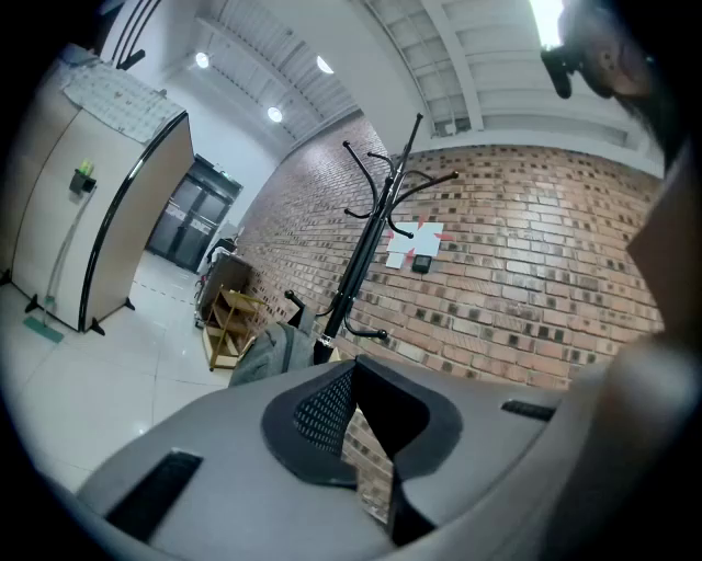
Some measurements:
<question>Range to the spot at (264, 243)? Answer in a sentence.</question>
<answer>The camera is 2.15 metres from the spot at (264, 243).</answer>
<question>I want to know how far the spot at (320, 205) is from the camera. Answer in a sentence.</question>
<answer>I'd say 1.63 metres.</answer>
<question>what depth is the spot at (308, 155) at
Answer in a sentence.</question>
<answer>It's 3.04 metres away.</answer>
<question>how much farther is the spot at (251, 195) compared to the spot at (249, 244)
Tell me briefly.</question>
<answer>1.76 metres more distance.</answer>
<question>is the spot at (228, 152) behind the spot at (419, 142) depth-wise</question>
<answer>yes</answer>
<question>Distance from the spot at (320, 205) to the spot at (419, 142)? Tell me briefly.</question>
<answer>1.11 metres or so.</answer>
